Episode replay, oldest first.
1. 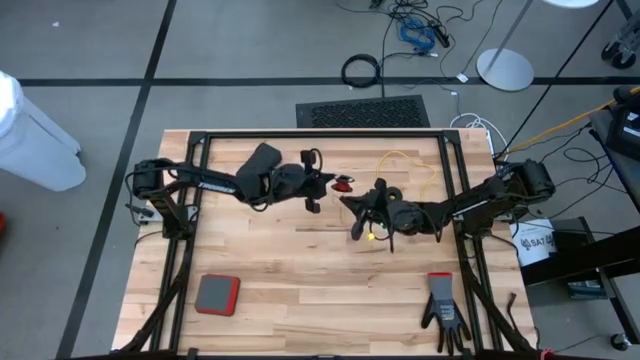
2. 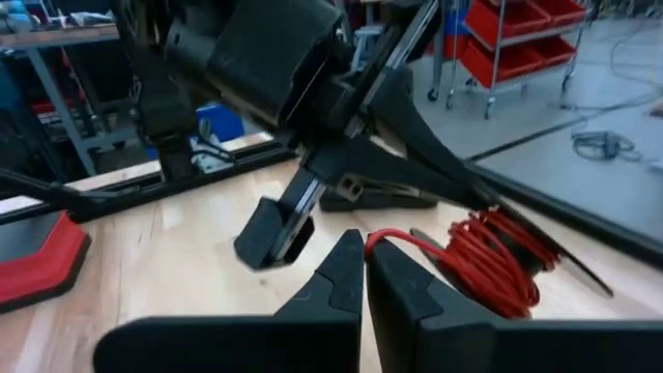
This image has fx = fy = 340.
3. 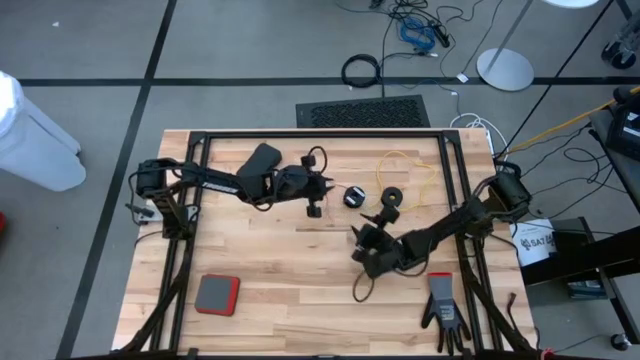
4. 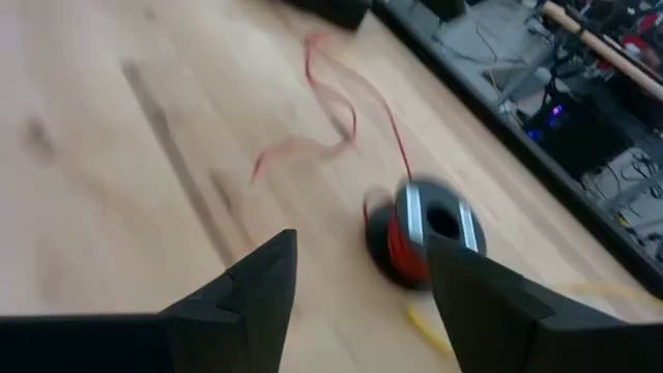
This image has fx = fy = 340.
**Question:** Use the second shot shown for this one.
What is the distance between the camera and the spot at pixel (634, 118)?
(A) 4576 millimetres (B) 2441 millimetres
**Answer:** B

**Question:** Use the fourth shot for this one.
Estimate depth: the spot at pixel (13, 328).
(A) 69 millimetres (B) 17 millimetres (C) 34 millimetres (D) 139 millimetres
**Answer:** C

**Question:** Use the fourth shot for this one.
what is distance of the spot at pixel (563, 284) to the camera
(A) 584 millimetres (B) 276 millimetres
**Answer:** B

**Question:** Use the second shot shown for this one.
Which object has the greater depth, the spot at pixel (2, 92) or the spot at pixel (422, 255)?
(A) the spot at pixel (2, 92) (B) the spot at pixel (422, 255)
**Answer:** A

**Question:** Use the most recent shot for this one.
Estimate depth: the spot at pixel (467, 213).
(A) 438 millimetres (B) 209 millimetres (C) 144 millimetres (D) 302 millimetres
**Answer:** B

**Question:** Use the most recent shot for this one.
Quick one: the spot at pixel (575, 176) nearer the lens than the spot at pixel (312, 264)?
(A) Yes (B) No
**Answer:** B

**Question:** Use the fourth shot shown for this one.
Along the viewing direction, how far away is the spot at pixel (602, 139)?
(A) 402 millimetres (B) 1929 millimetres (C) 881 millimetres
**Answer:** B

